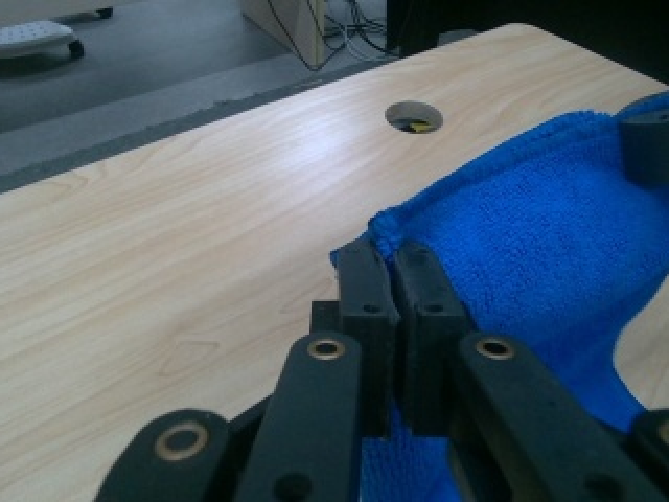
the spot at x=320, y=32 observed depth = 61.8 inches
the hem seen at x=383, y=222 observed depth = 4.6 inches
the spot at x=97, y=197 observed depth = 12.1 inches
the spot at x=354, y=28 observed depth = 70.9 inches
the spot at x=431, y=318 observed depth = 3.0 inches
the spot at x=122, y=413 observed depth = 8.4 inches
